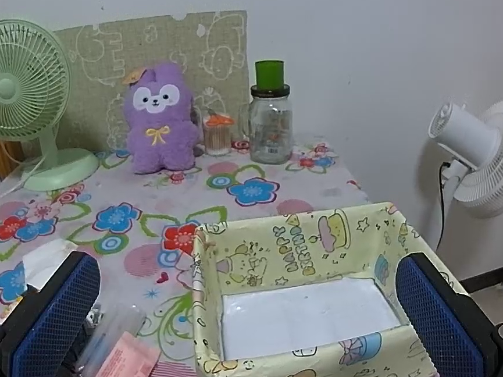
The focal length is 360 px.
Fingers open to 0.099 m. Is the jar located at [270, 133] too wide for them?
No.
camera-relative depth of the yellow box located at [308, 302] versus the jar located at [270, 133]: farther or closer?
Closer.
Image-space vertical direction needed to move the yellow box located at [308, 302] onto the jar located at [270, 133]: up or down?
Up.
